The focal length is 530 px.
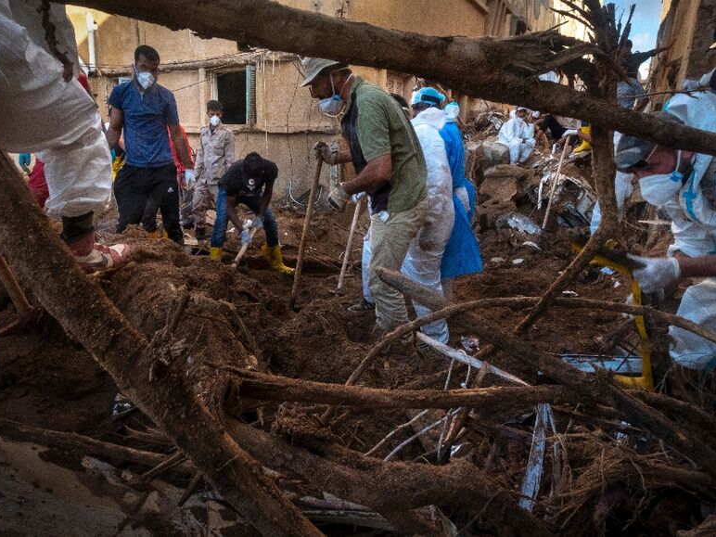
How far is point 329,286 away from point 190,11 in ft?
15.9

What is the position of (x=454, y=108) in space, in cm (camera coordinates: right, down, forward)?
(100, -165, 549)

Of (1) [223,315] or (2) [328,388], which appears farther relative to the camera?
(1) [223,315]

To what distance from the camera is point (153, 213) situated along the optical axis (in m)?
5.47

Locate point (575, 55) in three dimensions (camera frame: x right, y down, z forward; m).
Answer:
(0.55, -0.54, 1.36)

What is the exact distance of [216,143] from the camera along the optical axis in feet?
26.6

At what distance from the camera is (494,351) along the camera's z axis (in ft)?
6.75

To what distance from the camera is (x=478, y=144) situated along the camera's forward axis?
472 inches

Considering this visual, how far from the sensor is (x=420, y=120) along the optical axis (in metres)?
4.44

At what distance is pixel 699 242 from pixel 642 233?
12.0 feet

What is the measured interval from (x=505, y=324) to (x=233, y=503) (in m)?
4.42

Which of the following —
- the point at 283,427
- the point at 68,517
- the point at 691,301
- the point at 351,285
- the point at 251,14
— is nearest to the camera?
the point at 251,14

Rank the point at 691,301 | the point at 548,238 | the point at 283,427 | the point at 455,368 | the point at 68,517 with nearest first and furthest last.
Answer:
the point at 283,427 < the point at 68,517 < the point at 455,368 < the point at 691,301 < the point at 548,238

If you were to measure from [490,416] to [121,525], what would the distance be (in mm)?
1654

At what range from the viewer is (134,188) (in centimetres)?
545

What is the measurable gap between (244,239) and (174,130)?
1.38 m

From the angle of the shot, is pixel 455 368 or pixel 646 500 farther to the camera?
pixel 455 368

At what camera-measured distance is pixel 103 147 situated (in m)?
2.41

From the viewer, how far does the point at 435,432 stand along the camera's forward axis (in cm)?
228

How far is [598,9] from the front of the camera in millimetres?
1476

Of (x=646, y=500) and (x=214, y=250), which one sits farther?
(x=214, y=250)

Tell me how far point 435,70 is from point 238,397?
3.27 ft

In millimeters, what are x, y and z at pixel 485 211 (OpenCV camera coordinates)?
(2200, -978, 9212)
